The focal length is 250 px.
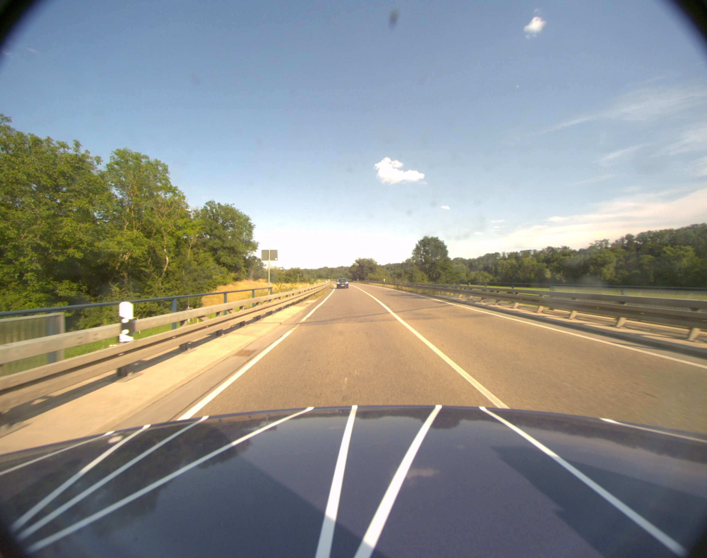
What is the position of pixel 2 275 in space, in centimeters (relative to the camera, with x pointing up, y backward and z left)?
(48, -1919, 2723)

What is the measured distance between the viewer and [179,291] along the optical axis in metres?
31.5

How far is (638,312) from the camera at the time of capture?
559 cm

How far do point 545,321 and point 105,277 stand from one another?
38298mm

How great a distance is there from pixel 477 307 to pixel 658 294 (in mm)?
5946

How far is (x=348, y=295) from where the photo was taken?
23.8 meters

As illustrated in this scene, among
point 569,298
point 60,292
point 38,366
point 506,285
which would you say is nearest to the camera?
point 38,366

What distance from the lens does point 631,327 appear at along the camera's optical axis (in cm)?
668

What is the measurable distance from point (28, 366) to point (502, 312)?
12033mm

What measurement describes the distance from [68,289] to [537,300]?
116 feet

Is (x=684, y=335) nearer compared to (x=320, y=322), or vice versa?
(x=684, y=335)

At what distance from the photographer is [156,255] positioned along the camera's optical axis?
29519 mm

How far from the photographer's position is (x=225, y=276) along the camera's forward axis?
194ft

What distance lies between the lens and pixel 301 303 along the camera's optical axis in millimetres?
16548

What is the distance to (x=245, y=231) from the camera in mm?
73177

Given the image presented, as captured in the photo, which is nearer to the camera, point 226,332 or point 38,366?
point 38,366

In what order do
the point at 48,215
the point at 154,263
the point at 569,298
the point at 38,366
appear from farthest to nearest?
the point at 154,263 → the point at 48,215 → the point at 569,298 → the point at 38,366

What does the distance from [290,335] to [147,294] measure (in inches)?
1165

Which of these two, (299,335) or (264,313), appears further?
(264,313)

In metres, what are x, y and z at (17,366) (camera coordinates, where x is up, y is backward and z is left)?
(-0.85, -2.49, 3.39)

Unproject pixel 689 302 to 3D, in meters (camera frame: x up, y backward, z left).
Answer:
(-0.48, -5.72, -7.70)

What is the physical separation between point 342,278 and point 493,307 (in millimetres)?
30670

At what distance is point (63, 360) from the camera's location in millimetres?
2887
